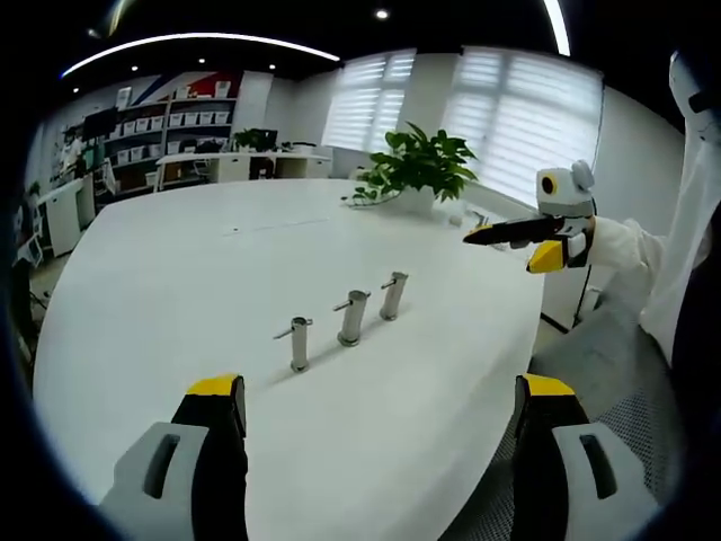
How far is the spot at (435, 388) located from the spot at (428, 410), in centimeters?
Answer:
3.2
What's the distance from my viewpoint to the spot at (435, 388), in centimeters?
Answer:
23.4
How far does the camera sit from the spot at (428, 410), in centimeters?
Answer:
20.7
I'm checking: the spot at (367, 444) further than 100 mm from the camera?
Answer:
Yes.
